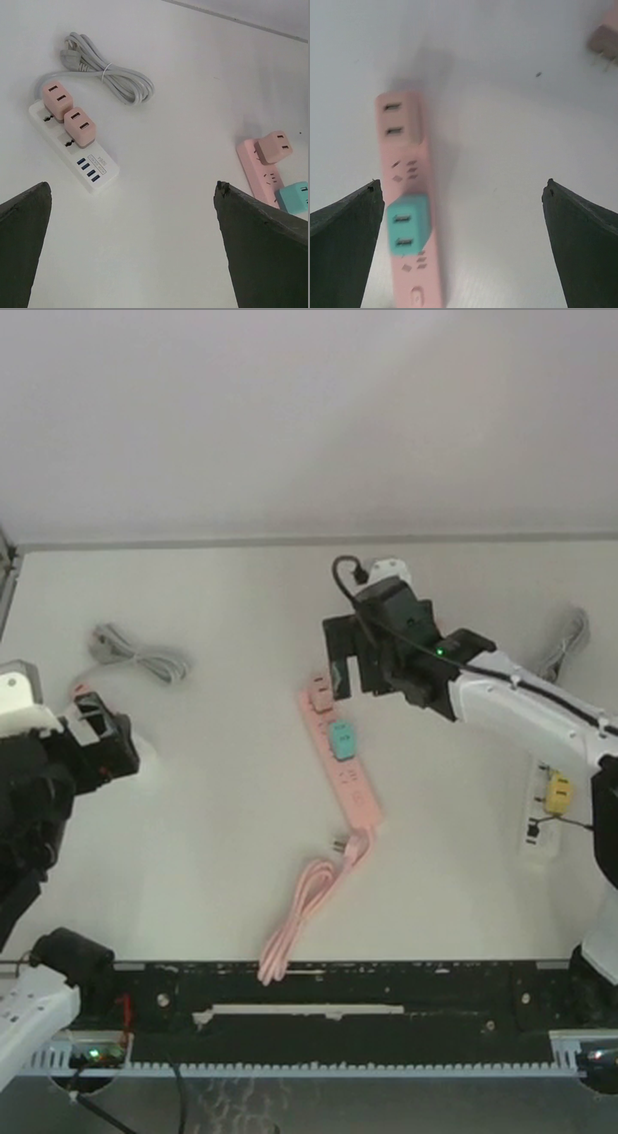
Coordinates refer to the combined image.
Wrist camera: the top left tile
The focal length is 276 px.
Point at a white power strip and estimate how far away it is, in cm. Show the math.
Location: (66, 150)
Edges: (36, 101), (108, 184)
Size in the image = √((108 - 36)² + (184 - 101)²) = 110 px
Real size ≈ 16.1 cm
Distance from the camera = focal length · real size / size in the image = 276 · 16.1 / 110 = 40.4 cm
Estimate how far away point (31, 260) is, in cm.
12.0
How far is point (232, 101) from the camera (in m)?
0.52
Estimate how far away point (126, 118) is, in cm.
45.6
